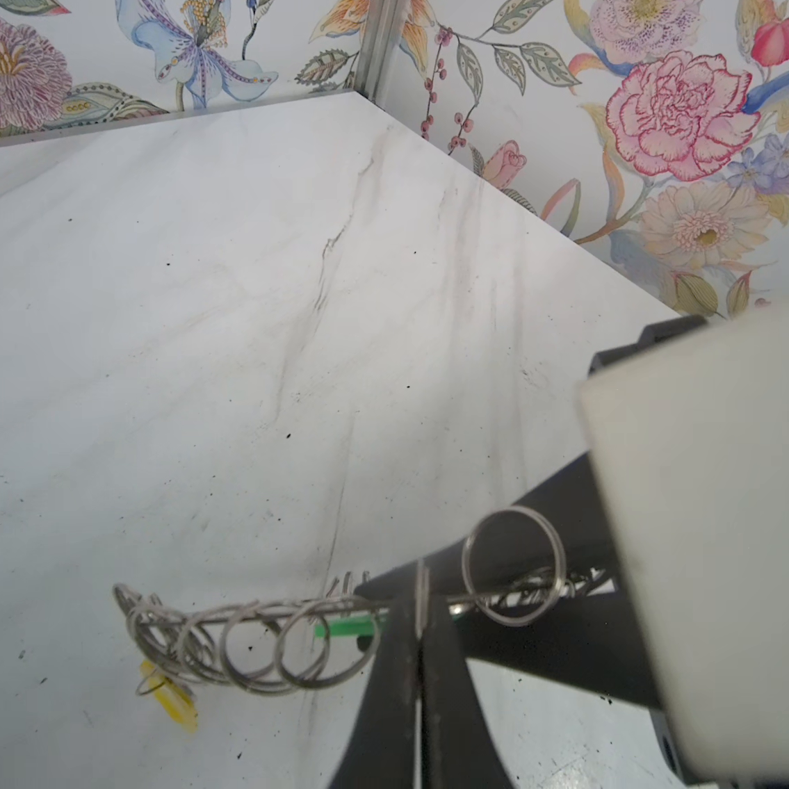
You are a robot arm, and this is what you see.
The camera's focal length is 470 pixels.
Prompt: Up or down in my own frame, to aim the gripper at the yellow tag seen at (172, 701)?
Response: down

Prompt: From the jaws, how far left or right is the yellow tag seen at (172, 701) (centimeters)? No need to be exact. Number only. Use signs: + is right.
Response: -10

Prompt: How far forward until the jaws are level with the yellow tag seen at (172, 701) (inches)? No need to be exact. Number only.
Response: 2

